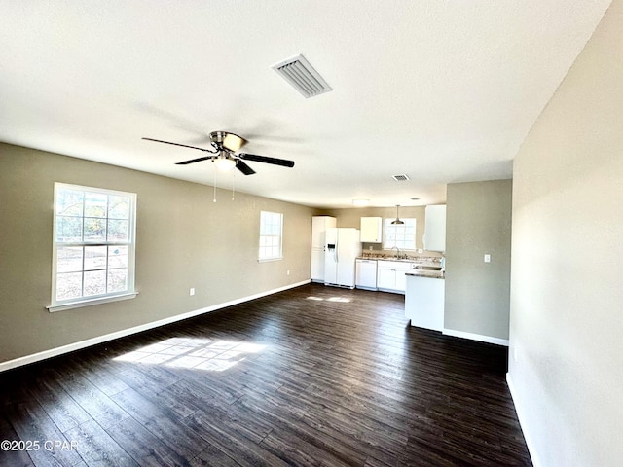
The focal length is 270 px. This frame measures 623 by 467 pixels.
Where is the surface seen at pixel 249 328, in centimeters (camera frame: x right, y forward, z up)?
(-97, 420, -150)

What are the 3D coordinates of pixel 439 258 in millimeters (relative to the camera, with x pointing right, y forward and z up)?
(3381, 7027, -656)

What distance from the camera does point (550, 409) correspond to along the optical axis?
4.99ft

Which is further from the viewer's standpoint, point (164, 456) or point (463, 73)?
point (164, 456)

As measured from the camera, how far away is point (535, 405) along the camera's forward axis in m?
1.79

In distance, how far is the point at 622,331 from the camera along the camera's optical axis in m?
0.87

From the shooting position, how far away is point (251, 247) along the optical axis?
5980 mm

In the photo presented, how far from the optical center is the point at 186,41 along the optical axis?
122 cm

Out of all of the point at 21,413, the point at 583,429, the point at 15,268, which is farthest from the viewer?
the point at 15,268

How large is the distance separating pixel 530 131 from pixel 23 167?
4900 millimetres

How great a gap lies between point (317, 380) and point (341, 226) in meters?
6.02

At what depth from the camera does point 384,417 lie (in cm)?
220

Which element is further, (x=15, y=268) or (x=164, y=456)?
(x=15, y=268)

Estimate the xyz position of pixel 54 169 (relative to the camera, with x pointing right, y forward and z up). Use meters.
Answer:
(-3.00, 3.11, 0.74)

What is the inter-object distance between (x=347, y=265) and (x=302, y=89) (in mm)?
6243

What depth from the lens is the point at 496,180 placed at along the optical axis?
3824 mm

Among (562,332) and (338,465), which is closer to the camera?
(562,332)

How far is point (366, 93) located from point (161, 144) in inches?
83.6

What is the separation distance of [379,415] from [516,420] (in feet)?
3.70

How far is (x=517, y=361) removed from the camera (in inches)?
93.2

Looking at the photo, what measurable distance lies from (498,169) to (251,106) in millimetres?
3100

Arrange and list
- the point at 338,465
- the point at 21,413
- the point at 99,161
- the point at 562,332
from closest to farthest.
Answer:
the point at 562,332
the point at 338,465
the point at 21,413
the point at 99,161

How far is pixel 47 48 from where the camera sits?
4.24 feet
